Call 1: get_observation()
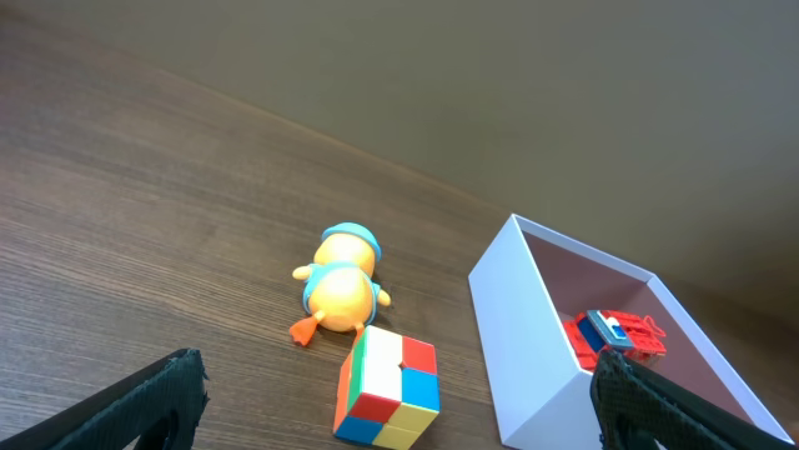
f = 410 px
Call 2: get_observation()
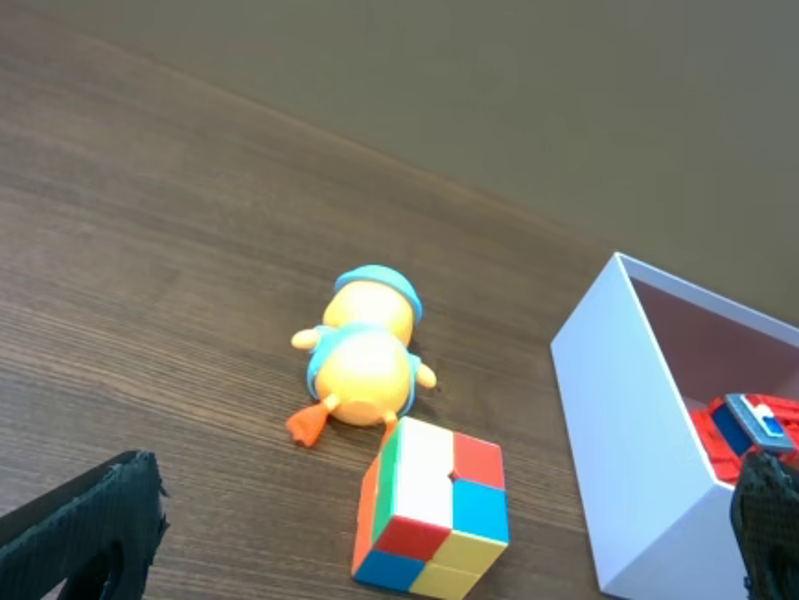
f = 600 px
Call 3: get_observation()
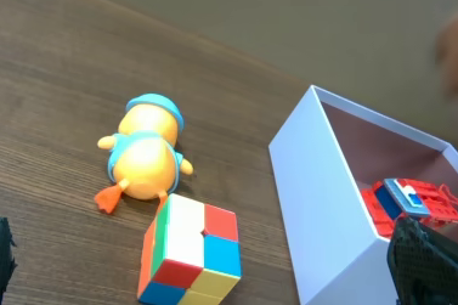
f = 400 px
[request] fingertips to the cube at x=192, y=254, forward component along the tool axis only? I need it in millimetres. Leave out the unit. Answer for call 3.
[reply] 96
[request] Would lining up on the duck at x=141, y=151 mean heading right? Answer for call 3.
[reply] no
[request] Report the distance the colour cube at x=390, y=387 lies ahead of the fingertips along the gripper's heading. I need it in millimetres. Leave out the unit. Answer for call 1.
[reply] 96
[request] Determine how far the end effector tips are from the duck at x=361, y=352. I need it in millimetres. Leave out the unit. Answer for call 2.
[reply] 204
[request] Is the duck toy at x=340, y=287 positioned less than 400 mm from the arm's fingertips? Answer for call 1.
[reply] yes
